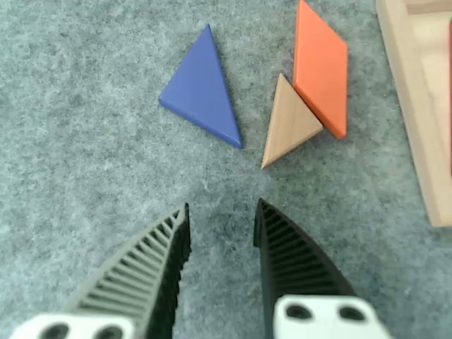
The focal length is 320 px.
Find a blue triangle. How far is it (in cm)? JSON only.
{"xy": [201, 87], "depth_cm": 15.4}
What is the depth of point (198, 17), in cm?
17.1
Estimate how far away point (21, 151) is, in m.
0.155
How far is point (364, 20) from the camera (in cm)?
17.0
